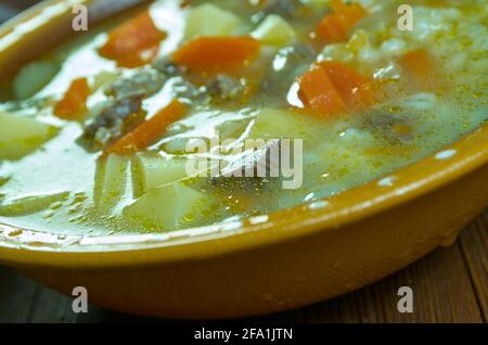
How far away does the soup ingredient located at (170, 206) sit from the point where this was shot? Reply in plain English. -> From the viewpoint of this photo, the soup ingredient located at (170, 206) is 26.4 centimetres away.
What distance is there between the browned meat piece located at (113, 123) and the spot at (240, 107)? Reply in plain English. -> From the browned meat piece located at (113, 123) to the spot at (240, 107) it is 3.9 centimetres.
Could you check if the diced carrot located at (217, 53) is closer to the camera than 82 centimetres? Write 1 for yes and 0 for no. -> 1
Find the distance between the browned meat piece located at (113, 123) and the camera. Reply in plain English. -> The estimated depth of the browned meat piece located at (113, 123) from the camera is 30.8 centimetres.
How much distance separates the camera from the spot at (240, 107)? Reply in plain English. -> The camera is separated from the spot at (240, 107) by 30.6 centimetres.
